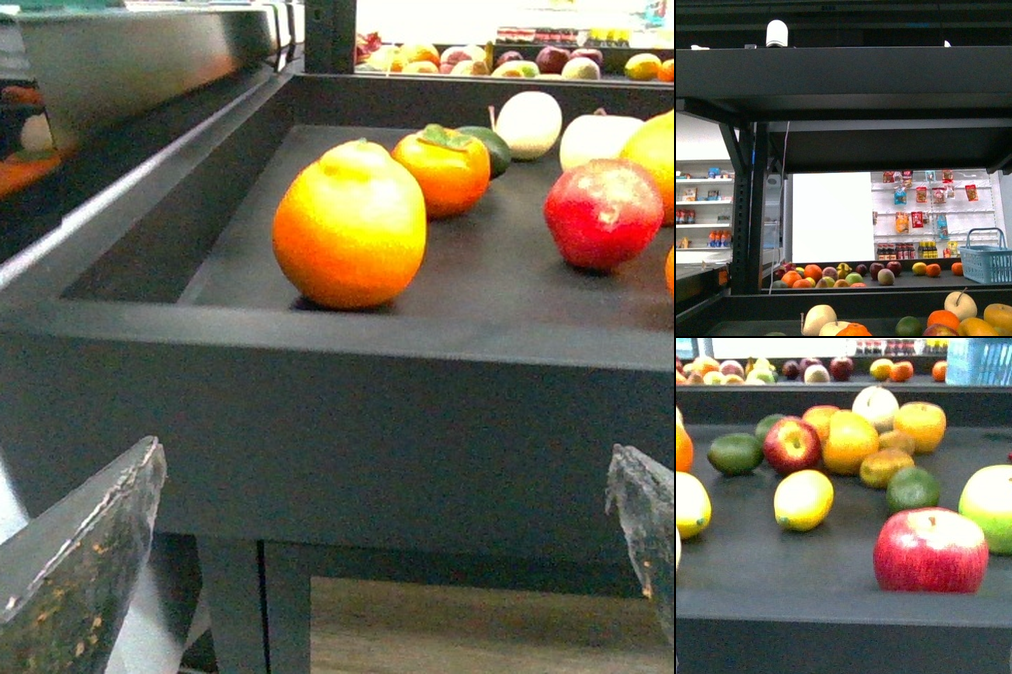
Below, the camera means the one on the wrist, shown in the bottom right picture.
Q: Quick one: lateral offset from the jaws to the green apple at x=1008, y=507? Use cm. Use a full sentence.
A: The off-center distance of the green apple at x=1008, y=507 from the gripper centerline is 17 centimeters right.
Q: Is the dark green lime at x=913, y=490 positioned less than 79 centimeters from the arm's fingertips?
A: yes
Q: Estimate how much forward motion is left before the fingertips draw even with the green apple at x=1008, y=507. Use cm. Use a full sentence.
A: Along where the gripper points, the separation between its tips and the green apple at x=1008, y=507 is 26 centimeters.
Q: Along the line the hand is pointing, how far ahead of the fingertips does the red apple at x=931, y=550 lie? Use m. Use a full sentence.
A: The remaining forward travel before the fingers are even with the red apple at x=931, y=550 is 0.17 meters.
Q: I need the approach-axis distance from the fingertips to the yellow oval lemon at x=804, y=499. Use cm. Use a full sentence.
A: The remaining forward travel before the fingers are even with the yellow oval lemon at x=804, y=499 is 33 centimeters.
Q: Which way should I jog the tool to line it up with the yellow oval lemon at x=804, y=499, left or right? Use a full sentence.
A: To reach the yellow oval lemon at x=804, y=499, the hand has to go left.
